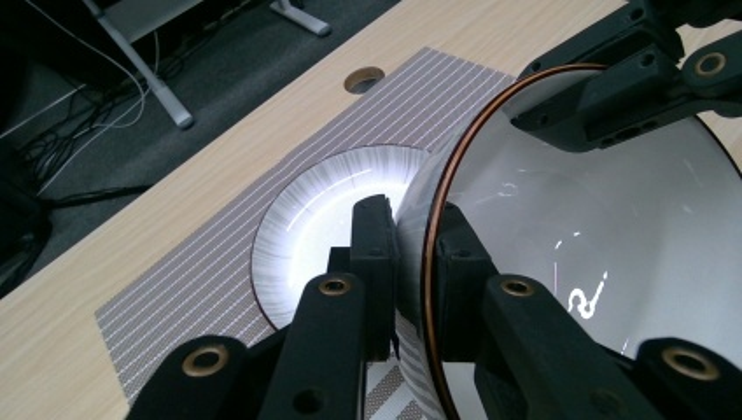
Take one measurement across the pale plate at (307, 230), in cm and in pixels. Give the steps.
Physical span ~ 16.3 cm
Edges: (254, 288), (393, 145)
Apparent span = sqrt((393 - 254)**2 + (288 - 145)**2) = 199 px
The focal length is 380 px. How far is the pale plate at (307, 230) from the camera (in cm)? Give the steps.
Depth = focal length * physical span / apparent span = 380 * 16.3 / 199 = 31.1 cm
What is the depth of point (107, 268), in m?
0.372
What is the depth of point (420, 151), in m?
0.317
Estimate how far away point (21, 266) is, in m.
1.364
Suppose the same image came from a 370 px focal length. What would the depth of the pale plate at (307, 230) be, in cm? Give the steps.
Depth = focal length * physical span / apparent span = 370 * 16.3 / 199 = 30.3 cm
